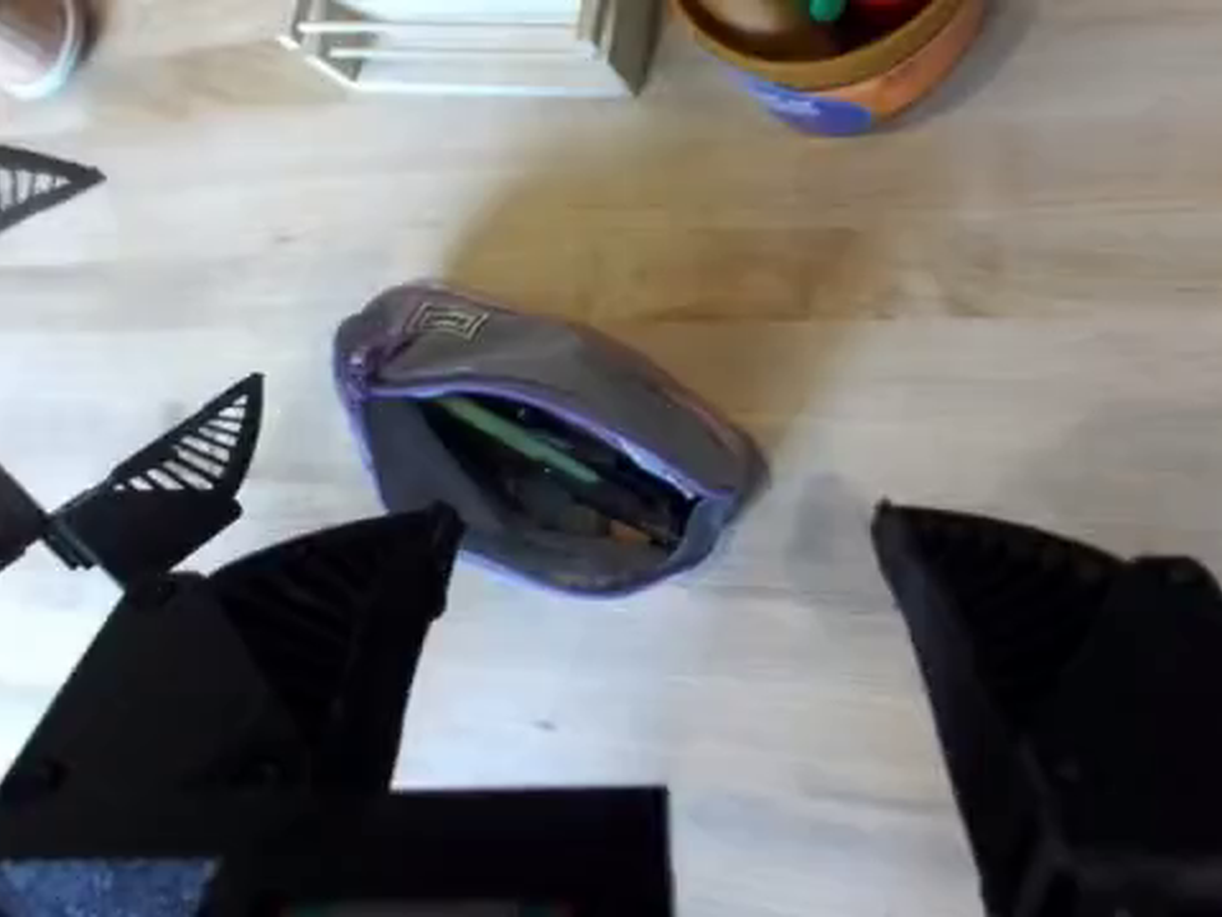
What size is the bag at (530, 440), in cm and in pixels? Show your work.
True size ≈ 19.4 cm
Endpoints: (338, 344), (718, 535)
Size in pixels = sqrt((718 - 338)^2 + (535 - 344)^2) = 425 px
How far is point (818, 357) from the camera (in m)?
0.452
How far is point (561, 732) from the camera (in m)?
0.483
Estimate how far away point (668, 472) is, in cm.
39.5
